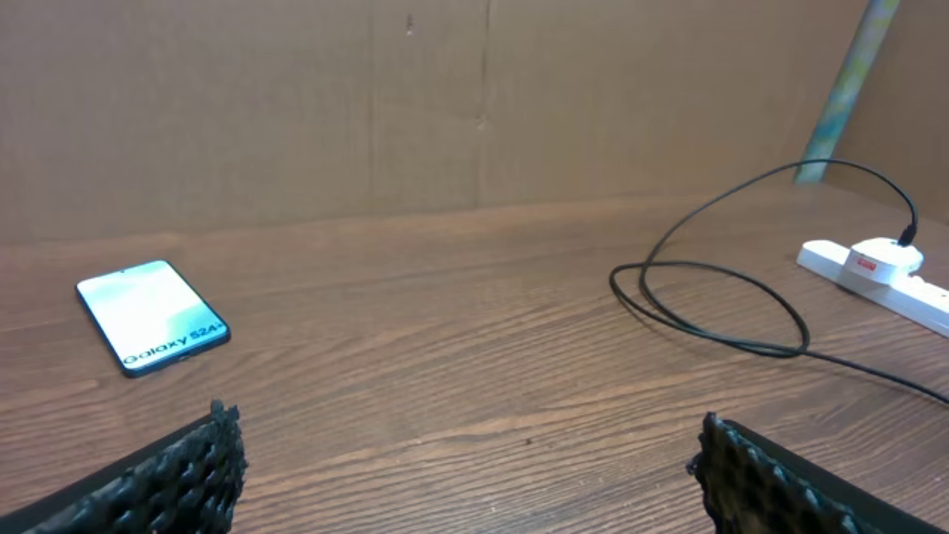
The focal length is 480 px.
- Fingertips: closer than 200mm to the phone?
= nope
